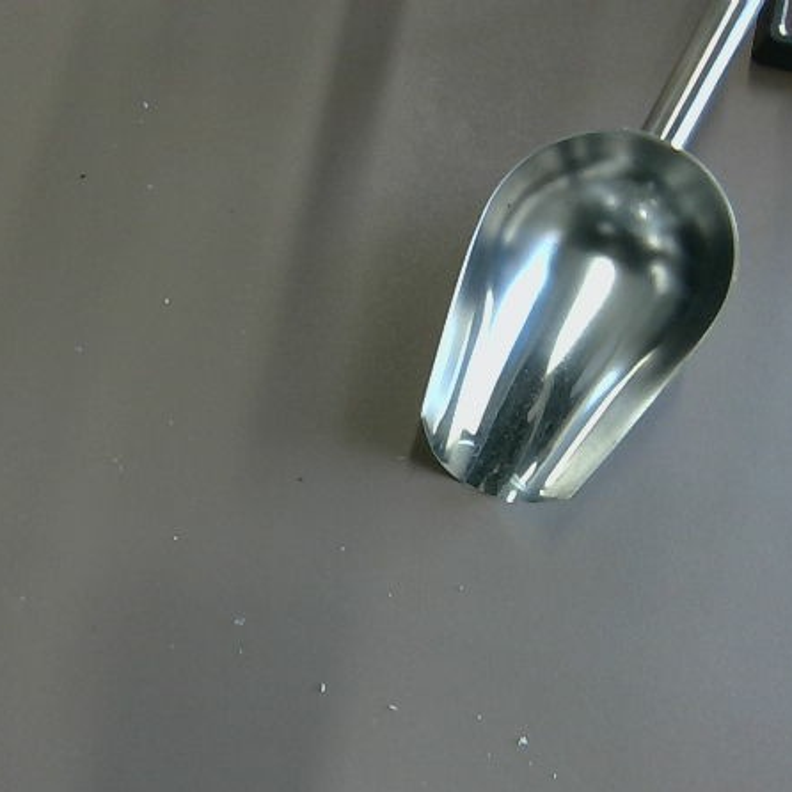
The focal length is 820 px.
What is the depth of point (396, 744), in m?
0.322
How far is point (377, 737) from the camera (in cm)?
32.3
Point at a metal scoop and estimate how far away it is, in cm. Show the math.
Pixel: (579, 320)
Opposite edges: (510, 171), (715, 320)
Span in pixels = sqrt((715 - 510)^2 + (320 - 171)^2) = 253 px
Physical span: about 9.5 cm
Depth = focal length * physical span / span in pixels = 820 * 9.5 / 253 = 30.8 cm
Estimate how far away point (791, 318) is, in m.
0.341
